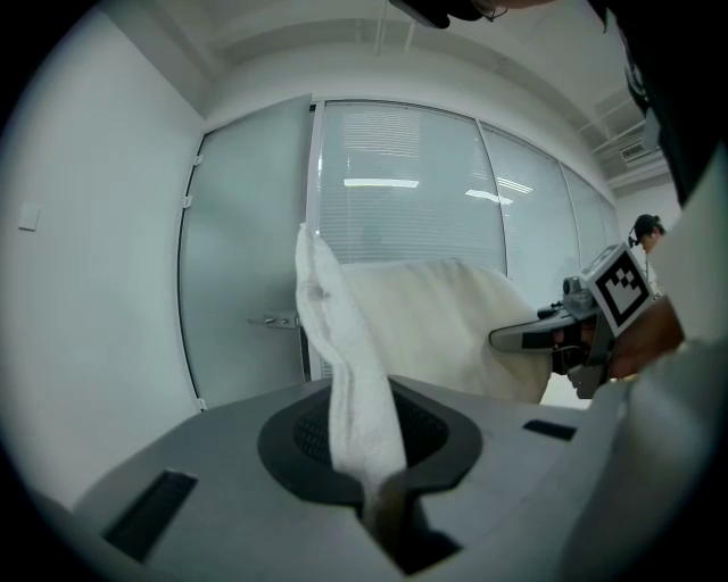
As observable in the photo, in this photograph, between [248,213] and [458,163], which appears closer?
[248,213]

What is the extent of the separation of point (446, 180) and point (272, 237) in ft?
3.17

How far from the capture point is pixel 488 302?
0.18m

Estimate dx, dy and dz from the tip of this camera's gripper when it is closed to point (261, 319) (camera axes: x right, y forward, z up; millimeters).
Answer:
(-500, 629, -83)

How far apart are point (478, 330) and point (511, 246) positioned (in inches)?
42.27

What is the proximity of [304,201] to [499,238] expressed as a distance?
3.655ft

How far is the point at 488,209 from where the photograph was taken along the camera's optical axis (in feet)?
2.73

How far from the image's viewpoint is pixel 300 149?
682mm

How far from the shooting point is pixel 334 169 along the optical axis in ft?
2.61

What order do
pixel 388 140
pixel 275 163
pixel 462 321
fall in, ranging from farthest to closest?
1. pixel 388 140
2. pixel 275 163
3. pixel 462 321

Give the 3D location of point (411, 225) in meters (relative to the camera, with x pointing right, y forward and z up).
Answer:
(0.237, 0.824, 0.334)

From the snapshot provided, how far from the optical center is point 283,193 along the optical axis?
0.69 m

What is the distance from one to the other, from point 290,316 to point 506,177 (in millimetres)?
1548

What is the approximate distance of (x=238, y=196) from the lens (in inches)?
28.39

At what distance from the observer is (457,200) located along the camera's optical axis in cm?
82.5

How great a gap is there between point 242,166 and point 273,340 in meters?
0.97

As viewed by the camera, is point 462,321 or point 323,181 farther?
point 323,181

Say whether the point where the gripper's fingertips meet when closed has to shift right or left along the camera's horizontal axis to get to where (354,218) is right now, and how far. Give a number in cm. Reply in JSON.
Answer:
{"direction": "left", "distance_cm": 5.9}

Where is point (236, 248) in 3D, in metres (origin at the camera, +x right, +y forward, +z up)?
(-0.648, 0.735, 0.217)

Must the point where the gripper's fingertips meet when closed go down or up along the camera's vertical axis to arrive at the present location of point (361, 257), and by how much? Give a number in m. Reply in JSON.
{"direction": "up", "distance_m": 0.219}

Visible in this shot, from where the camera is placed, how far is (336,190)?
2.631 ft

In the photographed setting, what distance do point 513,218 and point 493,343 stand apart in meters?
1.18

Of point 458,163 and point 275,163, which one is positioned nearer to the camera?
point 275,163

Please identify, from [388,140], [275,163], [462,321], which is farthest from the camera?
[388,140]

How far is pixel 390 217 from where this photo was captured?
32.22 inches

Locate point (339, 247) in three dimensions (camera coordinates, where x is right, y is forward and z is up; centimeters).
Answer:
(-12.2, 81.7, 21.6)

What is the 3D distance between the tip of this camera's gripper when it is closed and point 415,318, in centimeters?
7.2
